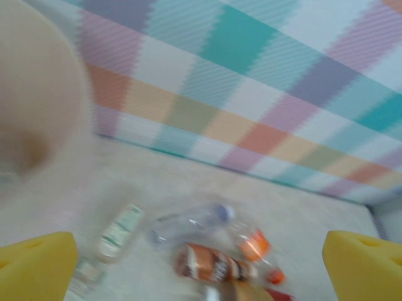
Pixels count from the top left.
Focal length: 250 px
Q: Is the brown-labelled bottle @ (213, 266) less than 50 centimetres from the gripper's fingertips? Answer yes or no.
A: Yes
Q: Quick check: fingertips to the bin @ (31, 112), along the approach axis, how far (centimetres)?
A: Roughly 22.3 centimetres
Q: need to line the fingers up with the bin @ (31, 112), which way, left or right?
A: Left
